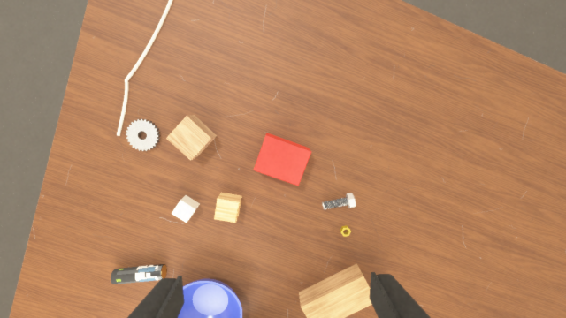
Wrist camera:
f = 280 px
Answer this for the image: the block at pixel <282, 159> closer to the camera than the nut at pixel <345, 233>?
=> yes
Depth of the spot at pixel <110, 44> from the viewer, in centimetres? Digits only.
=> 34.7
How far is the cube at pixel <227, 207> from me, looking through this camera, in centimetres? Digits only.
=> 35.9
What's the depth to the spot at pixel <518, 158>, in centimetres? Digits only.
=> 38.9
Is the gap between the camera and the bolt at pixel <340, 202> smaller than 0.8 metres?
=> yes
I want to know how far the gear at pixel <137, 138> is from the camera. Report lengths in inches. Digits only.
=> 14.2
